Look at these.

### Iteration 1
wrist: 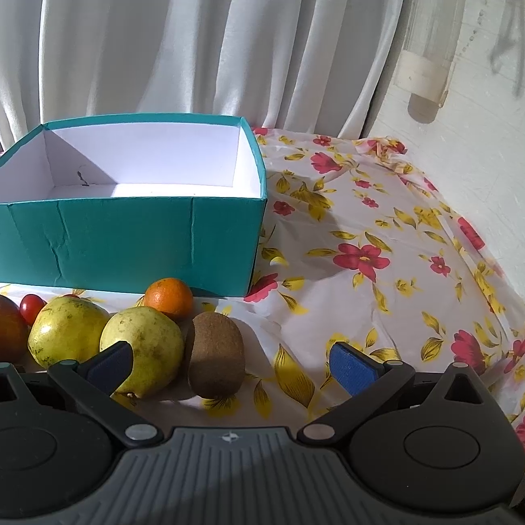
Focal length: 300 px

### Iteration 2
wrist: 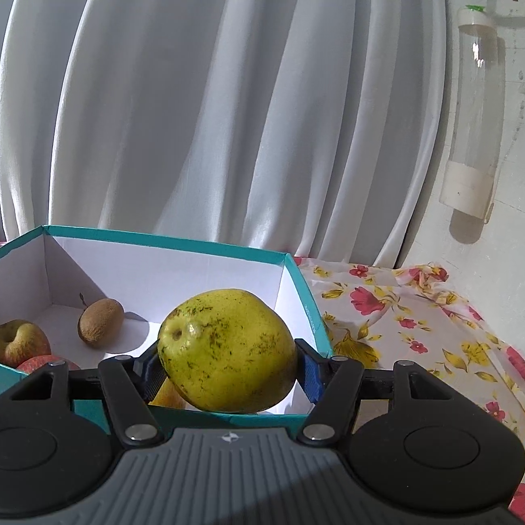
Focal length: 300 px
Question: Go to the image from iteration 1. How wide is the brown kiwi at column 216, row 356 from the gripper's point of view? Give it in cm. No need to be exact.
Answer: 4

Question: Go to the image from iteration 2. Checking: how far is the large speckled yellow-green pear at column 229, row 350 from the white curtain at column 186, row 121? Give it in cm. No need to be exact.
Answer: 44

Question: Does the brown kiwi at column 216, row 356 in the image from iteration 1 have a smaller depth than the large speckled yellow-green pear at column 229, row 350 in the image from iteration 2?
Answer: No.

